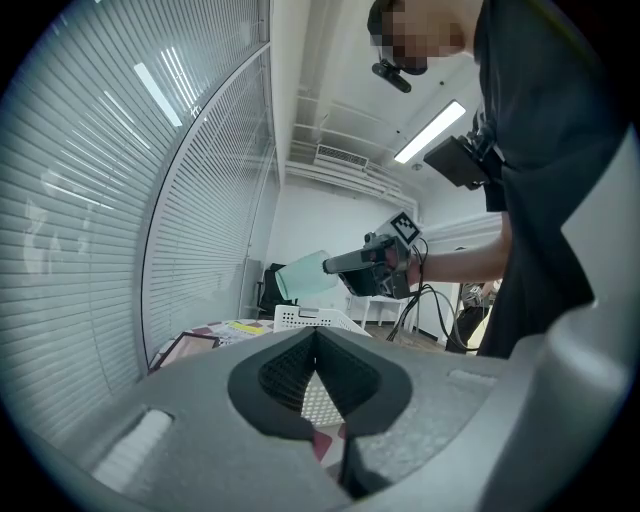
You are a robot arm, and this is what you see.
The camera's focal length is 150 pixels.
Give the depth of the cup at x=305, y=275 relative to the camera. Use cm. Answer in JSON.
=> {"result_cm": 26}
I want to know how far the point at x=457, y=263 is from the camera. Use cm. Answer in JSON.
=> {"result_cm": 23}
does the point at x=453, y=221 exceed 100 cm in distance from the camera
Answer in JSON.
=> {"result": true}
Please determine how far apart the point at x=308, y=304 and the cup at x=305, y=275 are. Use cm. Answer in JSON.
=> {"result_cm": 273}
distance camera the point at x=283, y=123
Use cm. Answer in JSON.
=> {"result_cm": 149}
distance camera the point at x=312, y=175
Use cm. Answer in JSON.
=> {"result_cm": 259}
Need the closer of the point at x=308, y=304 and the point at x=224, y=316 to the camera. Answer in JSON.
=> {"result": "point at x=224, y=316"}
